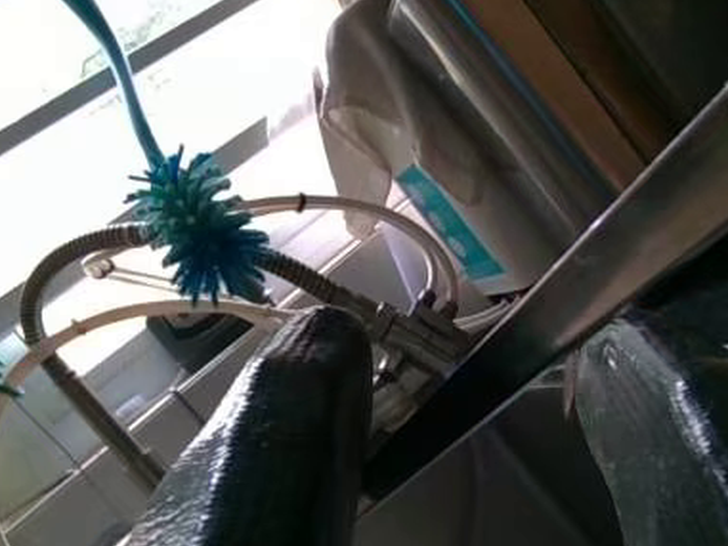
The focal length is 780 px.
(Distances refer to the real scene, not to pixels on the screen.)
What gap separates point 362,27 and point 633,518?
18.84 inches

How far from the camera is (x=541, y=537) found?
1.869ft

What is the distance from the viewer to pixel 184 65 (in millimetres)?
656

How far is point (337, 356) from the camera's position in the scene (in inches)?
3.34

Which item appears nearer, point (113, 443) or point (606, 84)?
point (606, 84)

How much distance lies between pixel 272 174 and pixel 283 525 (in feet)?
1.98

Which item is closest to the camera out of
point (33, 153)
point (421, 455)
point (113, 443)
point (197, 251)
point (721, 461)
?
point (721, 461)

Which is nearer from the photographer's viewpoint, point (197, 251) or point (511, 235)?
point (197, 251)

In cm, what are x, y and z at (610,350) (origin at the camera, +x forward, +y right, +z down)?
(8.7, 2.9, 0.9)

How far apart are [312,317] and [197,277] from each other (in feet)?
1.07

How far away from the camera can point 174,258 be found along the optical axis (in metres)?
0.41

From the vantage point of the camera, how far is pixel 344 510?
0.07m

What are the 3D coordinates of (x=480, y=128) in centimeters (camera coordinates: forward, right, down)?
(48.9, 7.5, -9.3)

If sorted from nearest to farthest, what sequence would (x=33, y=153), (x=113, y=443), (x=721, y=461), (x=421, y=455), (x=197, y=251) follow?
1. (x=721, y=461)
2. (x=421, y=455)
3. (x=197, y=251)
4. (x=113, y=443)
5. (x=33, y=153)

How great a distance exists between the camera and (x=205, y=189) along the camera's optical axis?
0.43 metres

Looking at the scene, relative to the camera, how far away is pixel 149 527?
6.2 centimetres

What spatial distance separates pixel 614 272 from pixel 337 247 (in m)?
0.56

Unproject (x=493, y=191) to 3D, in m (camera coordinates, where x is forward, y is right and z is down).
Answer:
(0.512, 0.088, -0.054)

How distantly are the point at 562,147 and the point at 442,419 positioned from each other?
1.197 feet

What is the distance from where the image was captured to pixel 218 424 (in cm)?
7.2

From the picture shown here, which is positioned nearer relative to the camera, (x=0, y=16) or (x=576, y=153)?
(x=576, y=153)

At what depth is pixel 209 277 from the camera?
1.351 feet

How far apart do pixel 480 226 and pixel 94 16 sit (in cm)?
30.9
